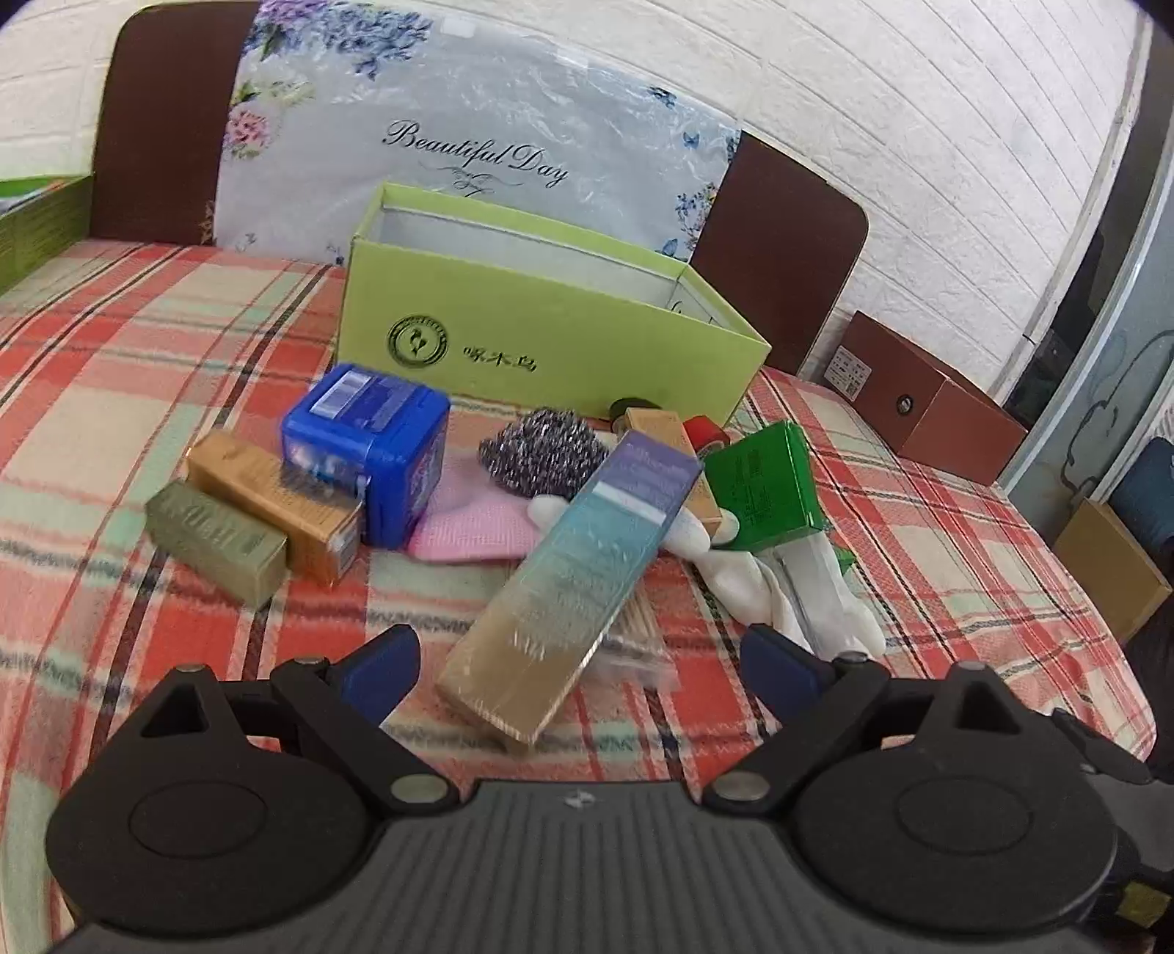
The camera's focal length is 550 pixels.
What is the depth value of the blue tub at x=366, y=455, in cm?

19 centimeters

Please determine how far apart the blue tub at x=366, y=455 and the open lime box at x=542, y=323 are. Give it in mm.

154 millimeters

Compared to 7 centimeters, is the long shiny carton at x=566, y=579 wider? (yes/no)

no

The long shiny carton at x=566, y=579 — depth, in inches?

8 inches

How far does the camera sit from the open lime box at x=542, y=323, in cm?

30 centimeters

